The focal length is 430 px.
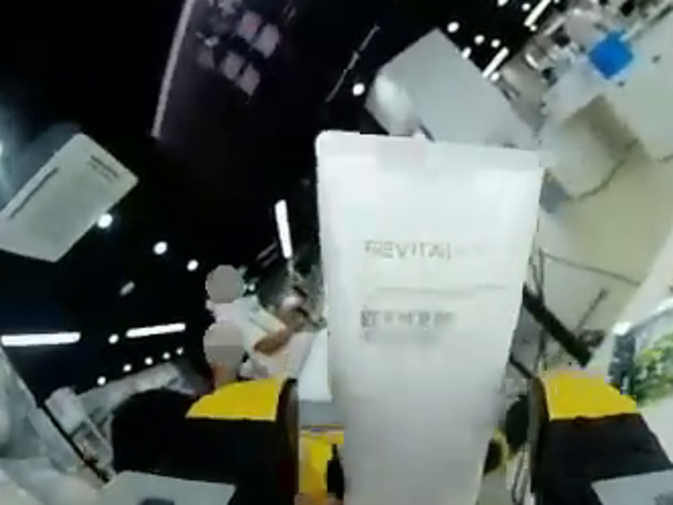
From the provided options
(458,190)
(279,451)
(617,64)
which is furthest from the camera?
(617,64)

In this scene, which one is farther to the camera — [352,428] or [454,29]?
[454,29]

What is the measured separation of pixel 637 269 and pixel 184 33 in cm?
219.4

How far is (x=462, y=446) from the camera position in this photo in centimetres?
10.9

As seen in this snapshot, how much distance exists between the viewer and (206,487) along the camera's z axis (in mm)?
62

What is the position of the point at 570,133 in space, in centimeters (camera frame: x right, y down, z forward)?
(200.7, -100.3, 322.5)

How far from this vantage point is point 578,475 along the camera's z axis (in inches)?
2.46

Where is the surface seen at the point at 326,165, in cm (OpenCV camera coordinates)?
(-0.3, -2.1, 10.5)

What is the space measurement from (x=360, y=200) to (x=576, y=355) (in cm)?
83.5

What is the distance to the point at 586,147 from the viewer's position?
321.3 centimetres

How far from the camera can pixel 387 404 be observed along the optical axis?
11.0cm

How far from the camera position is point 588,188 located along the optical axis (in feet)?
10.76

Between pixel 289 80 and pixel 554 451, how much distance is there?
0.68 metres

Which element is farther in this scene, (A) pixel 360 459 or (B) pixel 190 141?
(B) pixel 190 141

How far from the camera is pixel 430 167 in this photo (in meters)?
0.10

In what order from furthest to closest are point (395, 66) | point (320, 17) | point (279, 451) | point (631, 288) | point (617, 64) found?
point (395, 66) → point (617, 64) → point (631, 288) → point (320, 17) → point (279, 451)

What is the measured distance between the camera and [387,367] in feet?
0.35

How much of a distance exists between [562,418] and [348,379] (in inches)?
2.15

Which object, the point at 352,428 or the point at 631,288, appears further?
the point at 631,288

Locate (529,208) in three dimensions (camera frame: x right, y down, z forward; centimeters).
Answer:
(4.8, -1.0, 10.0)

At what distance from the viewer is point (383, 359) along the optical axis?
10.8cm

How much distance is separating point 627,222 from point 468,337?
2.83 m

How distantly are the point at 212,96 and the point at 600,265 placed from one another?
234.1 cm
